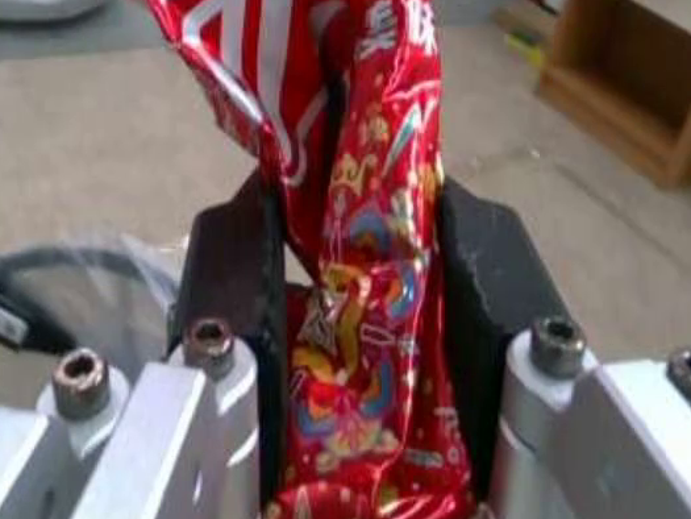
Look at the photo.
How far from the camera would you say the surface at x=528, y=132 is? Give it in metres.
1.61
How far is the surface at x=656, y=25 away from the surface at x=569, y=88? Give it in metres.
0.29
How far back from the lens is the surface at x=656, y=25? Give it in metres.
1.77
